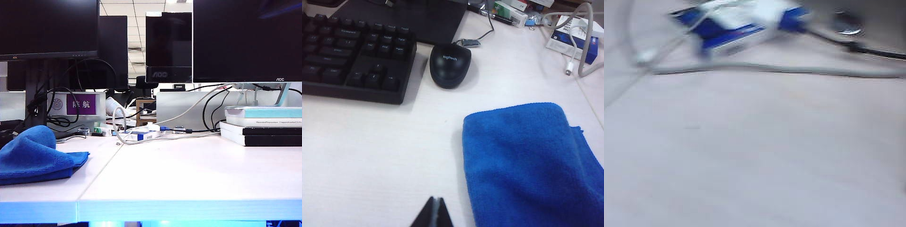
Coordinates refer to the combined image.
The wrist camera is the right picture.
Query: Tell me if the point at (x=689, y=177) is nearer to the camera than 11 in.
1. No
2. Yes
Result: 1
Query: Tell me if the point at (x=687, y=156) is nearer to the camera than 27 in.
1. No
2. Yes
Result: 2
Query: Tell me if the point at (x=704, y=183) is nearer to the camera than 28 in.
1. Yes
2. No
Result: 1
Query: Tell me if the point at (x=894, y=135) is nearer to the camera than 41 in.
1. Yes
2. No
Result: 1
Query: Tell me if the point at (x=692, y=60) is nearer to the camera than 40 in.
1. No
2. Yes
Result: 2
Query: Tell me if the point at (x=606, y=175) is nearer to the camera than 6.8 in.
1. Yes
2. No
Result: 2
